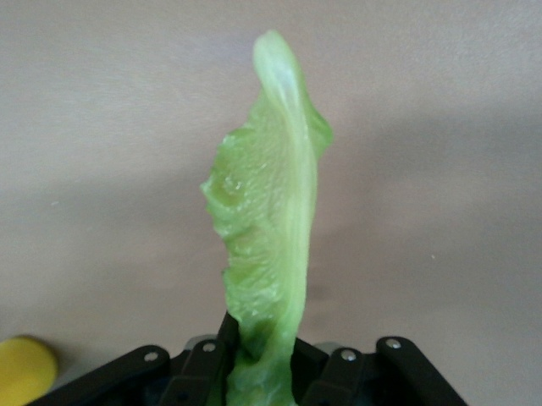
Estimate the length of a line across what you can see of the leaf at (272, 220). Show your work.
Real span ≈ 3.8 cm
Edges: (208, 212), (310, 226)
Span in the image = √((310 − 208)² + (226 − 212)²) = 103 px
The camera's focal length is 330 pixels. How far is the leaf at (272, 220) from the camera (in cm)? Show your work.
Depth = focal length × real span / span in the image = 330 × 3.8 / 103 = 12.2 cm
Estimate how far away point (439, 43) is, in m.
0.157
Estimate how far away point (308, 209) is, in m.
0.110
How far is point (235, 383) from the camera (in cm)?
11.2
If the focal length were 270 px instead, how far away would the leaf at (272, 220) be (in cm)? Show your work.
Depth = focal length × real span / span in the image = 270 × 3.8 / 103 = 10.0 cm
